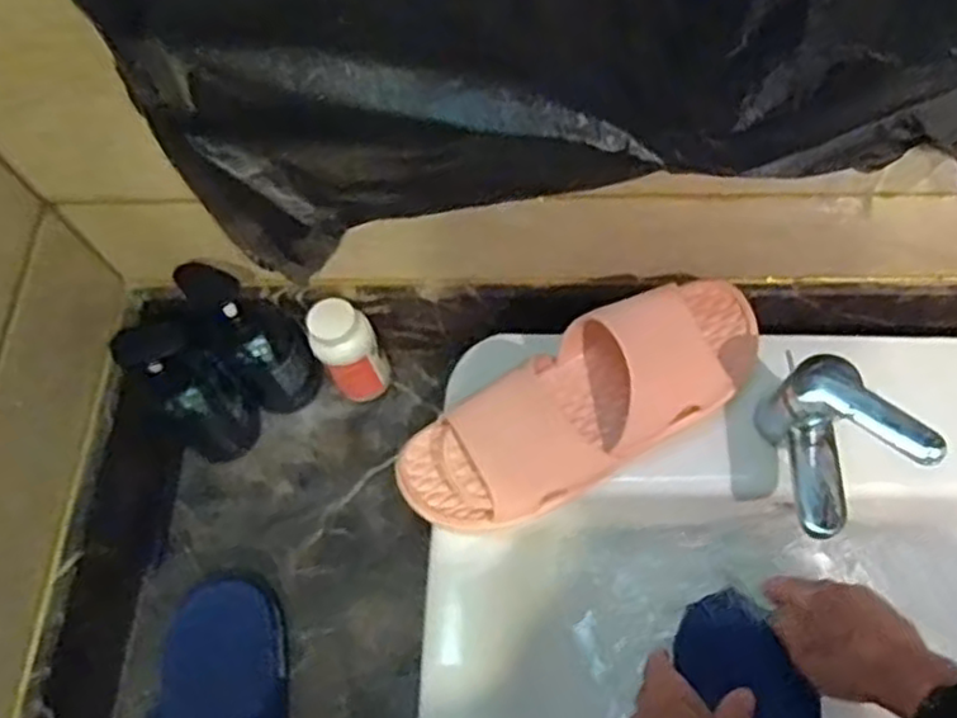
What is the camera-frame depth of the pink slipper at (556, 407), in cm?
61.6
